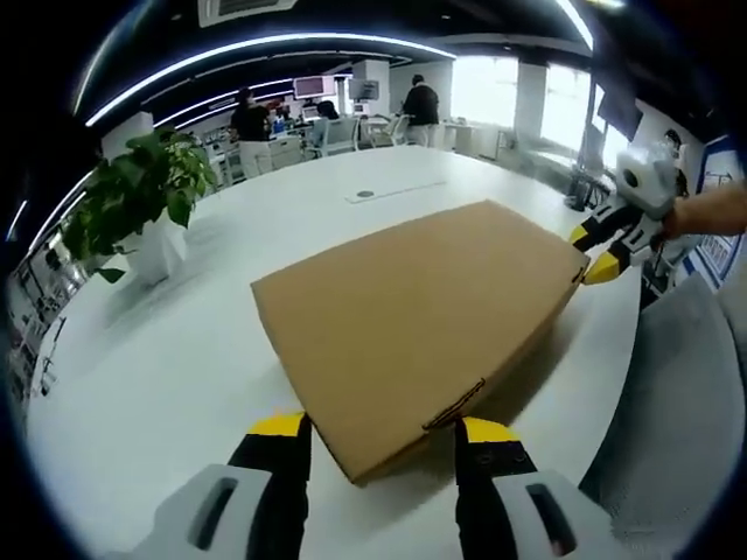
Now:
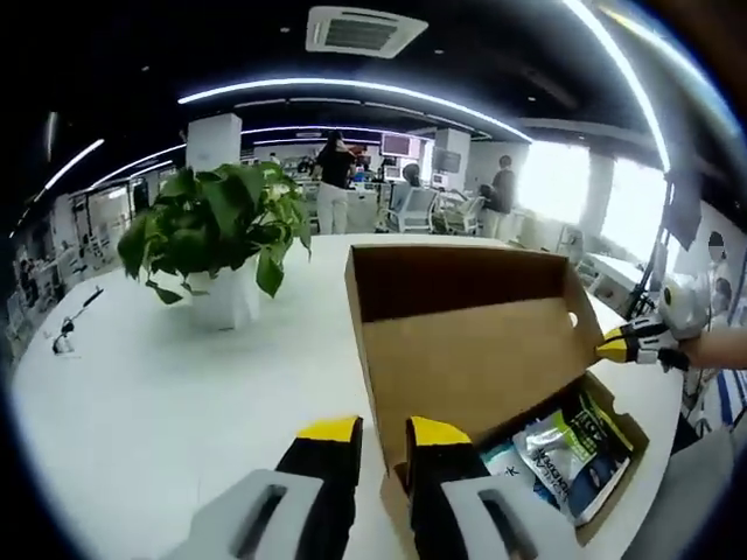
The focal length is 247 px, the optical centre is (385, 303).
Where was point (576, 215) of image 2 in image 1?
[510, 120]
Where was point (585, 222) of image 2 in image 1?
[521, 125]
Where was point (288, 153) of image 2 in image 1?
[206, 128]
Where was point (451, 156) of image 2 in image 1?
[368, 85]
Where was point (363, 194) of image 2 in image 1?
[285, 140]
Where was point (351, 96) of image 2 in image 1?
[257, 54]
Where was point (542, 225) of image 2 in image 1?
[477, 134]
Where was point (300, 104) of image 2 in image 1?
[206, 78]
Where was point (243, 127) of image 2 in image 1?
[154, 120]
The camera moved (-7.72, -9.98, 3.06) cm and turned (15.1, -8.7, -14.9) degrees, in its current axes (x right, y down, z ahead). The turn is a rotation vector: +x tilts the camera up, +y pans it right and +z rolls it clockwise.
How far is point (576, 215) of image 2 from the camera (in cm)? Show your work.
Same point in image 1: (510, 120)
Lens distortion: too large to triangulate
Depth by eye ≈ 326.2 cm
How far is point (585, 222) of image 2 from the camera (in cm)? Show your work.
Same point in image 1: (521, 125)
Lens distortion: too large to triangulate
Depth by eye ≈ 311.2 cm
